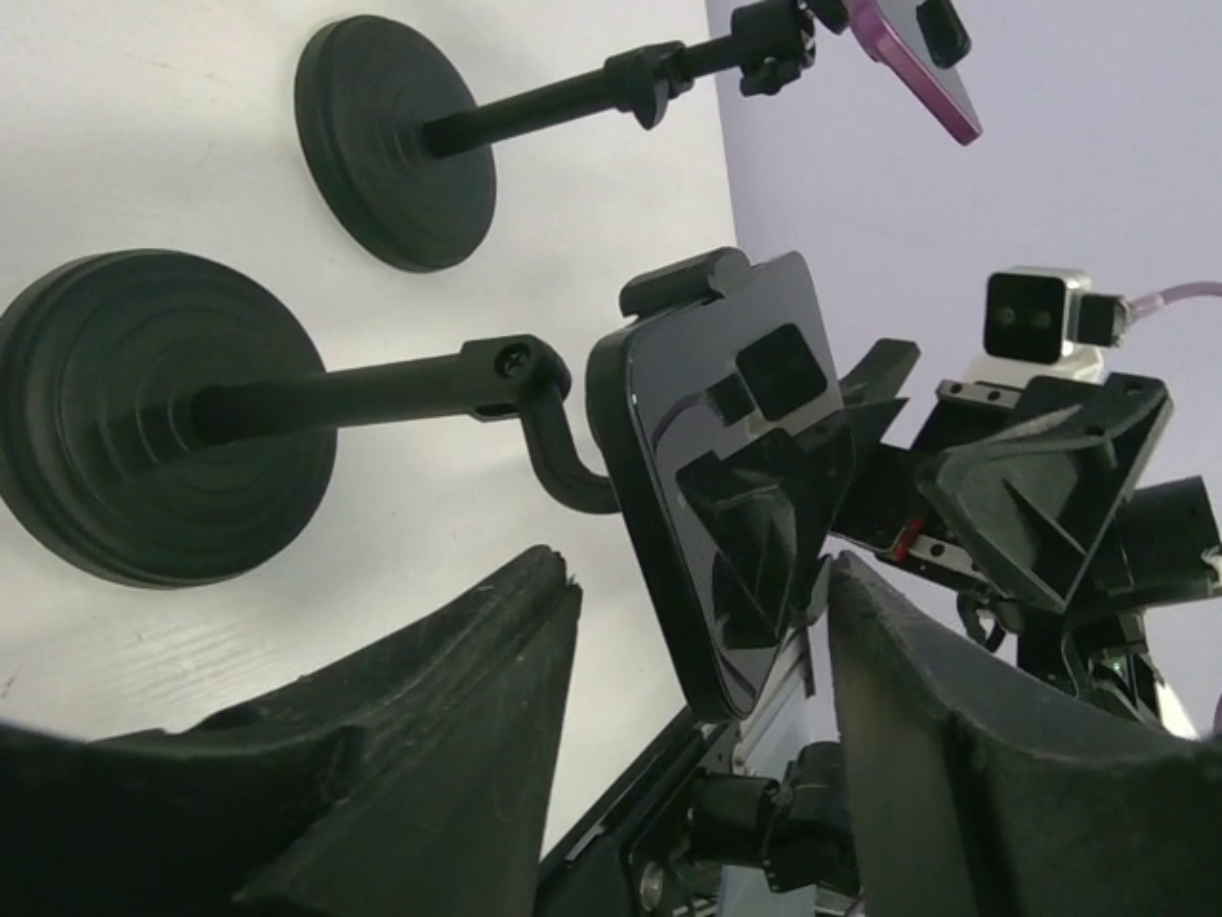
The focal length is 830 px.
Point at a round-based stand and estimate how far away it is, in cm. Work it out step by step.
Pixel: (142, 325)
Edge pixels: (125, 253), (181, 584)
Apparent size = √((181 - 125)² + (584 - 253)²) = 336 px
Physical size ≈ 10.6 cm
Depth = focal length · physical size / apparent size = 830 · 10.6 / 336 = 26.2 cm
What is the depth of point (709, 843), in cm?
58.0
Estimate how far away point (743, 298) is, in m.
0.177
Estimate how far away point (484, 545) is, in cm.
42.2
